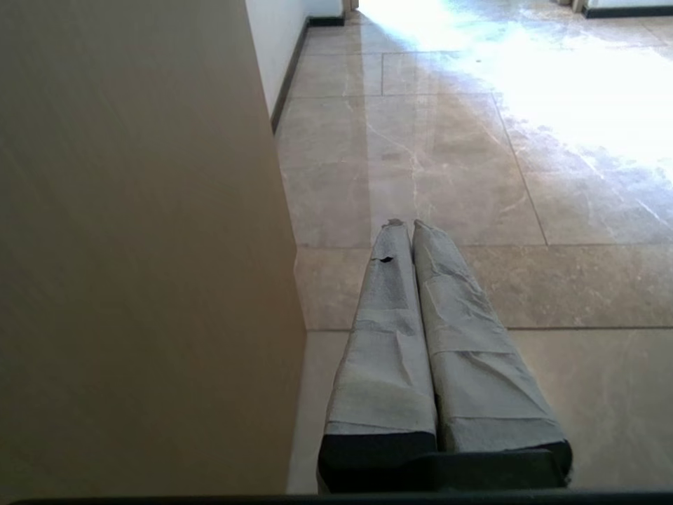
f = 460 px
What's the z-distance of point [347, 280] from the camera? Roughly is fine. Tell me briefly.
=> I'd say 1049 mm.
How far into the scene is point [115, 484], counting from the camera? Roughly is fine. Tell me briefly.
=> Somewhere near 288 mm.
Point [408, 92] vs point [623, 372]: is the first one farther from the camera?
=> yep
